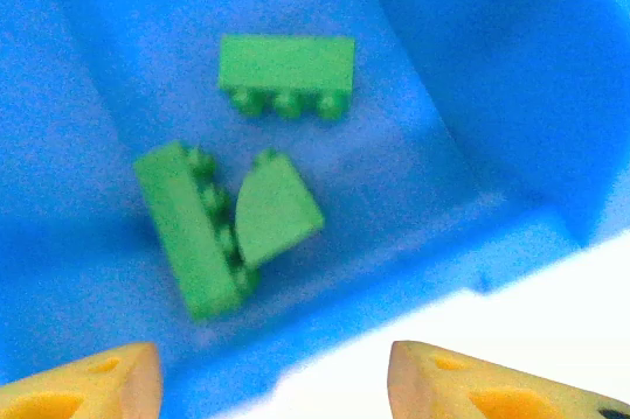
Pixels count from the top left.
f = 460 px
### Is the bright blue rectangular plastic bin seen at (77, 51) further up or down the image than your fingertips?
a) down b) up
b)

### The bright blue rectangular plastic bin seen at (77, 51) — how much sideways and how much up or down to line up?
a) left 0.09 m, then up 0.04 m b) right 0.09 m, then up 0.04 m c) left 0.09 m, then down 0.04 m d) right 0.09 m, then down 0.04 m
a)

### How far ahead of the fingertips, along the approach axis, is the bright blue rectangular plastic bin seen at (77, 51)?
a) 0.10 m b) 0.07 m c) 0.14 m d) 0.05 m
c)

